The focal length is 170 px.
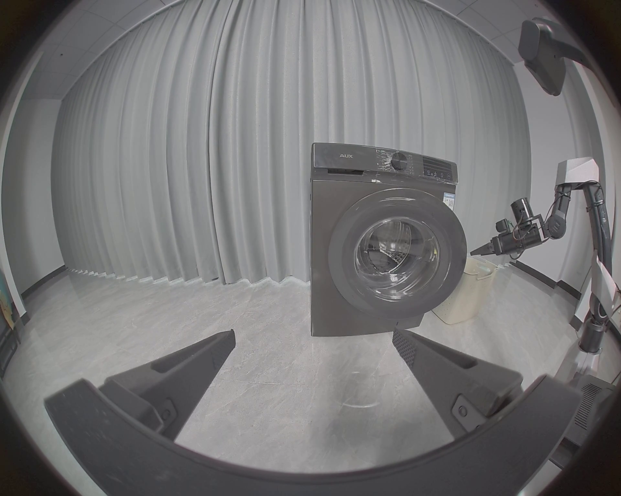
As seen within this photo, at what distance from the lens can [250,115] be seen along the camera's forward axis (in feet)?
2.849

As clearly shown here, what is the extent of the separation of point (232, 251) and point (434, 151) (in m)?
1.677

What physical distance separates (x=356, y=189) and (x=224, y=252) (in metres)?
0.983

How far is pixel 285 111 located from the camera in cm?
87.7

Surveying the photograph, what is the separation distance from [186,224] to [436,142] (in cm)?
195.9

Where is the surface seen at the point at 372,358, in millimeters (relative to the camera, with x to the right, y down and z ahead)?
(283, 501, 644)

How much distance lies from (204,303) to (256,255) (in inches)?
19.70

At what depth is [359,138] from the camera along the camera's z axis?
0.927 m

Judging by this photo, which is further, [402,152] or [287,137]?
[287,137]

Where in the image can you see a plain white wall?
(26, 194)

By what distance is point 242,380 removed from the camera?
54.3 centimetres

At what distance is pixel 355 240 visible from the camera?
0.577m

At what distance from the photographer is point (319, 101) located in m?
0.852

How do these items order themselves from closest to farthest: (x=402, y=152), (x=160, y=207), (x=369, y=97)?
1. (x=402, y=152)
2. (x=369, y=97)
3. (x=160, y=207)

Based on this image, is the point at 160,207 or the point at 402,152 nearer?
the point at 402,152

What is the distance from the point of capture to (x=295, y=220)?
3.627ft

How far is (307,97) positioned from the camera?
2.710 ft

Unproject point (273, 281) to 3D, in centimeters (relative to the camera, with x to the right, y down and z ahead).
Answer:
(-28.0, 26.3, 128.2)
